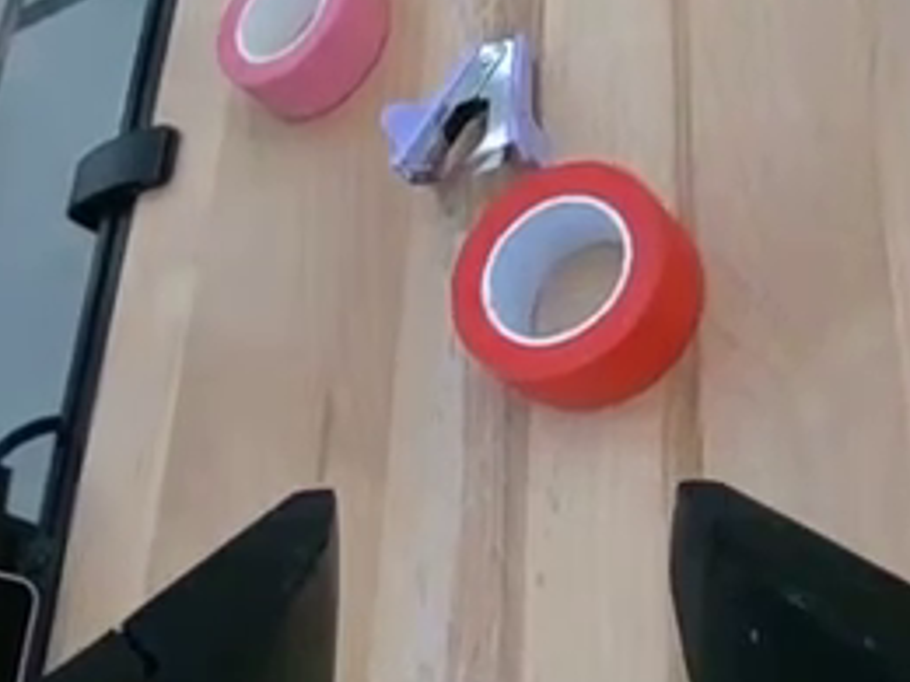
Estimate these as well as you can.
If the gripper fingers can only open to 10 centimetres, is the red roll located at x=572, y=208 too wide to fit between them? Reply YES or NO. NO
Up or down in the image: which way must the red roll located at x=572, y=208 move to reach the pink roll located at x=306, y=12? up
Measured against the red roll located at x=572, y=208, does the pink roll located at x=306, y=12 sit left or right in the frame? left
